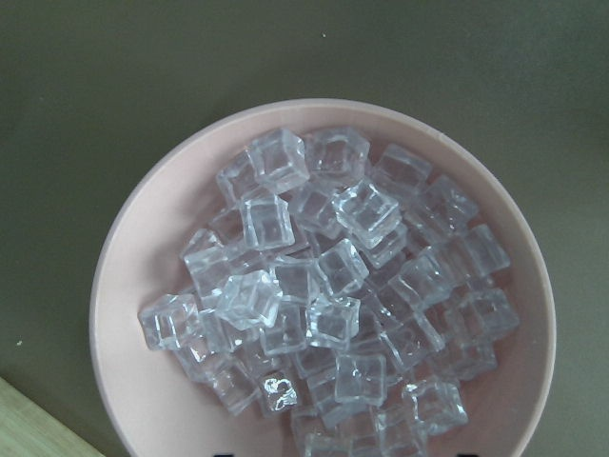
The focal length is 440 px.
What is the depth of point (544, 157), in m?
0.27
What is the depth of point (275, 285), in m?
0.22
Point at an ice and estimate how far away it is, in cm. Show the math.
Pixel: (366, 211)
Edge pixels: (346, 190), (389, 233)
Span in the image = √((389 - 346)² + (233 - 190)²) = 61 px
Physical span ≈ 2.9 cm
Distance from the camera = focal length · physical span / span in the image = 440 · 2.9 / 61 = 20.9 cm
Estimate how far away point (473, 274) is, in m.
0.20
